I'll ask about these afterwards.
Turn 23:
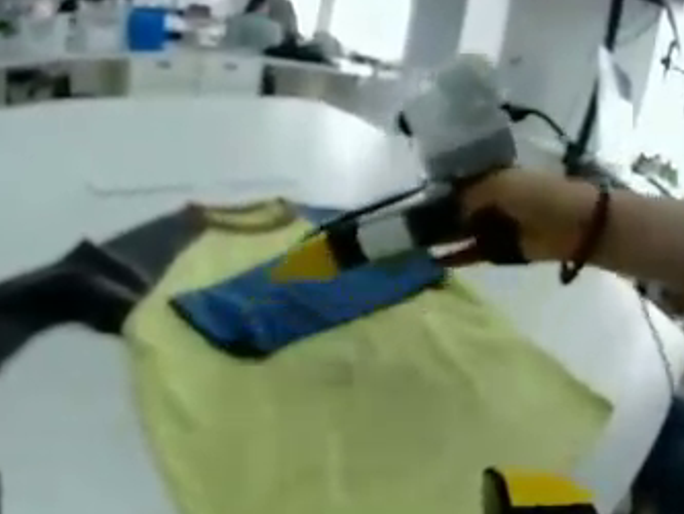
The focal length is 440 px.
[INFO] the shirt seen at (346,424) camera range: 0.27 m
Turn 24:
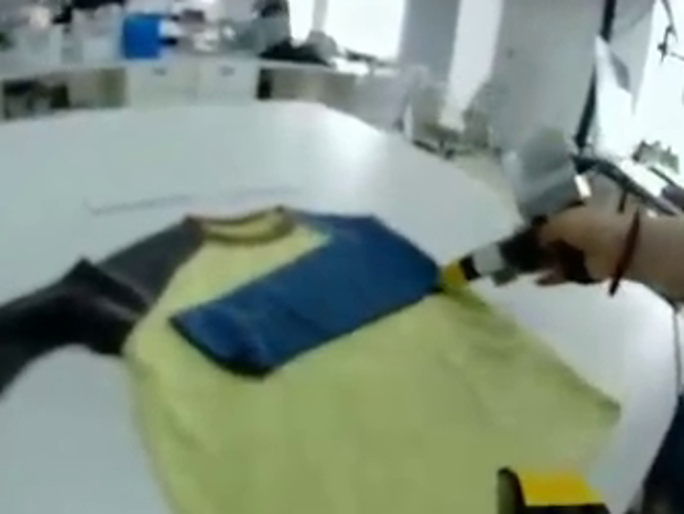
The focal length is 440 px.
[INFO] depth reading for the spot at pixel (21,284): 0.32 m
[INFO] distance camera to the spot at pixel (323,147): 0.86 m
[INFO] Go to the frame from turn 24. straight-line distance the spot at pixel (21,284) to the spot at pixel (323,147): 0.64 m
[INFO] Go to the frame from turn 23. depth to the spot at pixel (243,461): 0.23 m
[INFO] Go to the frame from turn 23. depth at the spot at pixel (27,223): 0.38 m
